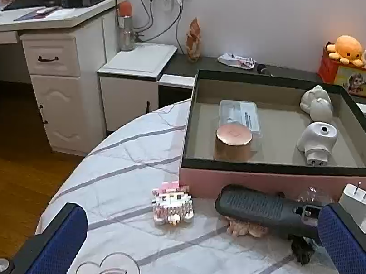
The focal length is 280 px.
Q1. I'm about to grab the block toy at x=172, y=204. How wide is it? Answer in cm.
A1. About 4.2 centimetres.

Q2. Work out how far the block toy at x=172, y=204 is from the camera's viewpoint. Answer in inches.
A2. Somewhere near 11.3 inches.

